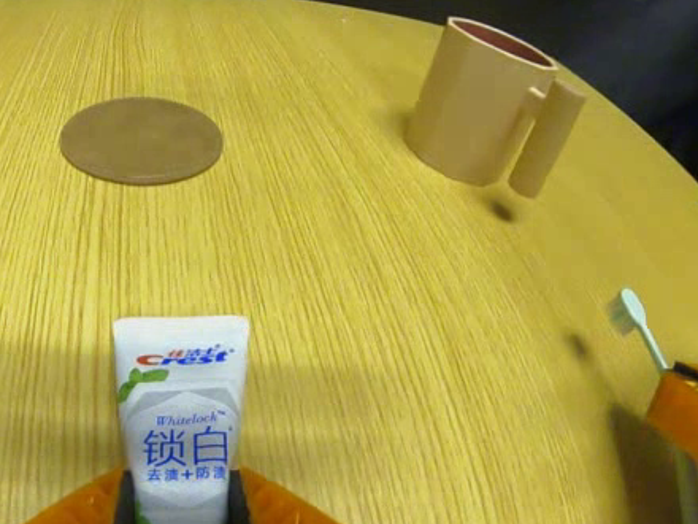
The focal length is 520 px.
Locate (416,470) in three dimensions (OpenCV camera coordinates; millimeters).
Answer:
(30, 84, 172)

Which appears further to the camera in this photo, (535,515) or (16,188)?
(16,188)

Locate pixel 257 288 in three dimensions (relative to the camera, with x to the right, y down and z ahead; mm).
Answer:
(-38, 12, 209)

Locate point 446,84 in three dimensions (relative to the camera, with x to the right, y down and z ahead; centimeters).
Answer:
(6.3, -11.4, 27.8)

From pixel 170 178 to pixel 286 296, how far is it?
95 mm

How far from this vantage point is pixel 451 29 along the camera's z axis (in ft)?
0.853

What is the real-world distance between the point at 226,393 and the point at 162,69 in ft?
1.014

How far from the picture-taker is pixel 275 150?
29.0 cm

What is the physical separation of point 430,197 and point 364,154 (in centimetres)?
5.2

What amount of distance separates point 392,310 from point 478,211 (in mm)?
115

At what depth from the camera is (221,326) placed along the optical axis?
13.1cm

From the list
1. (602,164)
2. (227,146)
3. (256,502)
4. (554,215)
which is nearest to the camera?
(256,502)

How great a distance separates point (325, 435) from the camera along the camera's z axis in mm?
170

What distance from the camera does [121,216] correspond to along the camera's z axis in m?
0.213

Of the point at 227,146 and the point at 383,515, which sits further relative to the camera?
the point at 227,146

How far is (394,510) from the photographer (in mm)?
158

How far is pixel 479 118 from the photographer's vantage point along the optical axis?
0.282m

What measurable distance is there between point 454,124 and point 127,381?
246 millimetres

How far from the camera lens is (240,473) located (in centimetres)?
13.5

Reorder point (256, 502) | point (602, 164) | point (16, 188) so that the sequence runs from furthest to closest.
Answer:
point (602, 164) > point (16, 188) > point (256, 502)

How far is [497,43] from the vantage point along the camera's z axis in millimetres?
296

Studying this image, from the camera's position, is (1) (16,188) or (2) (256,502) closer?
(2) (256,502)

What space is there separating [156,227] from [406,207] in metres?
0.139
